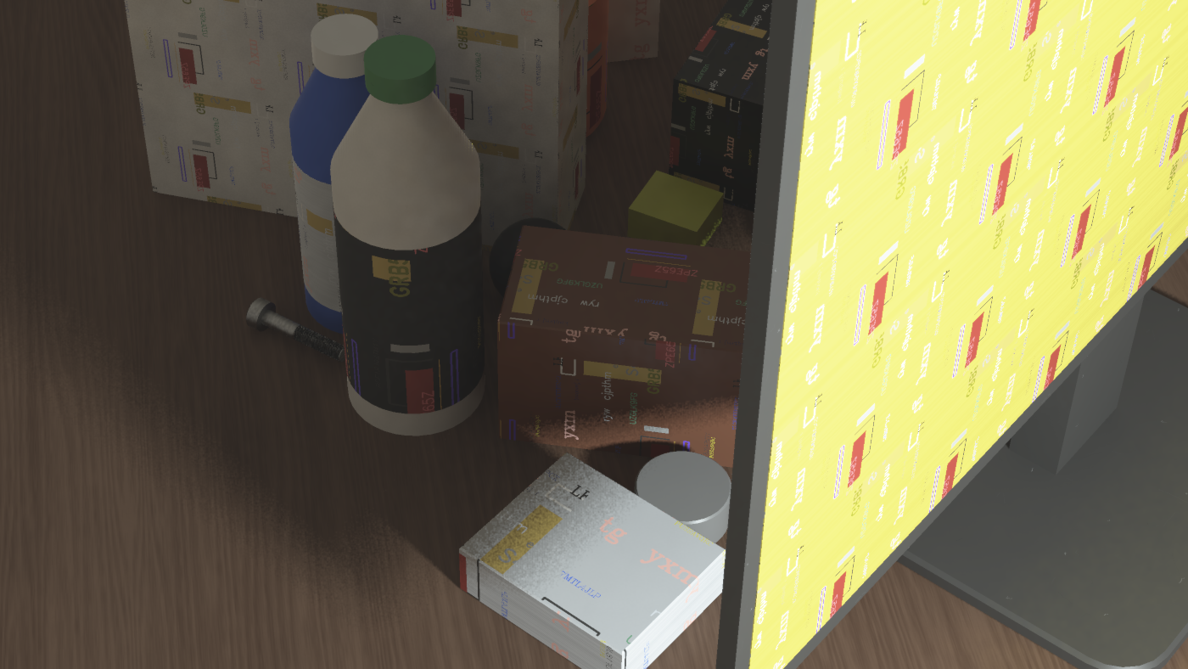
what's the real distance the box @ (622,344) to pixel (428,189)
Answer: 11.4 centimeters.
If I'm looking through this camera, how far away is the cylinder @ (688,491)?
Answer: 108.4 centimeters.
What's the straight distance from the cylinder @ (688,491) over to the block @ (675,211)?
Answer: 18.7 centimeters.
Depth to the block @ (675,211), please.
Answer: 121.8 centimeters.
Not the pixel distance, the real one: how far is pixel (610,20) from pixel (1063,666)?
Answer: 45.2 centimeters.
Which is farther from the spot the photo was taken from, the box @ (622,344) or pixel (610,20)?
Answer: Pixel (610,20).
